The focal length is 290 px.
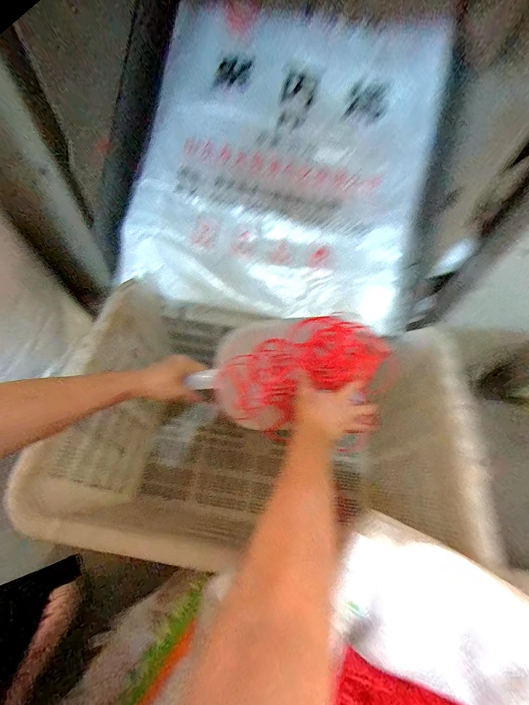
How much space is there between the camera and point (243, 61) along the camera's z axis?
0.582 meters

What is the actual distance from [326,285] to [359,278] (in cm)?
6.7

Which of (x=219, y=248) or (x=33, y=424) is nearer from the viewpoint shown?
(x=33, y=424)

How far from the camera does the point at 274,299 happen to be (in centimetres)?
59.9

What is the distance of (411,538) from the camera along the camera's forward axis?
293 mm

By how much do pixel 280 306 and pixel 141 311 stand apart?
0.278 meters

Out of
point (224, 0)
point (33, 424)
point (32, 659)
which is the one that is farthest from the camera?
point (224, 0)

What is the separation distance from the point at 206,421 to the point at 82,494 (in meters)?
0.287

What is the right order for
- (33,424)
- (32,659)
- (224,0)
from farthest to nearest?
(224,0)
(32,659)
(33,424)

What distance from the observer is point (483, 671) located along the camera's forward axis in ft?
0.911

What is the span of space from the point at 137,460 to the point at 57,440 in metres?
0.218

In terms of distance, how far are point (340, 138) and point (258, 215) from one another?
22.4 centimetres

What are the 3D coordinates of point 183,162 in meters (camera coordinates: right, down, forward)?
(-0.161, -0.375, 0.576)

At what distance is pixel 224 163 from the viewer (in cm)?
59.1

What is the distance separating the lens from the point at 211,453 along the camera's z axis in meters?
0.677

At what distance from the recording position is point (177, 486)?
0.634 metres

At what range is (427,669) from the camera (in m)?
0.305

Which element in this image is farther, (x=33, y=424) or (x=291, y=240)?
(x=291, y=240)

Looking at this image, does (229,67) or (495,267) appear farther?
(229,67)

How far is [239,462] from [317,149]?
687 mm

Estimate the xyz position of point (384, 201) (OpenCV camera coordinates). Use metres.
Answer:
(0.235, -0.296, 0.582)

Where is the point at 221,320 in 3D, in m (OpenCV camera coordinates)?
(-0.093, -0.067, 0.624)

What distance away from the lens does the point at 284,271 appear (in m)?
0.603
